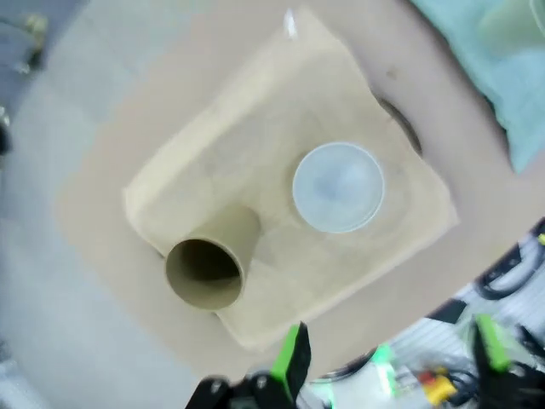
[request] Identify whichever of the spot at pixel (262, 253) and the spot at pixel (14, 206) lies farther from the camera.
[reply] spot at pixel (14, 206)
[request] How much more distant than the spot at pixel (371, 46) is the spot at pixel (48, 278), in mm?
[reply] 1018
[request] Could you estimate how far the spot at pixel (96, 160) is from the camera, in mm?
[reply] 437
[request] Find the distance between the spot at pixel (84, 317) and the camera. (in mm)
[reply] 1357
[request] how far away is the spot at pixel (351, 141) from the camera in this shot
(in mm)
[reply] 395
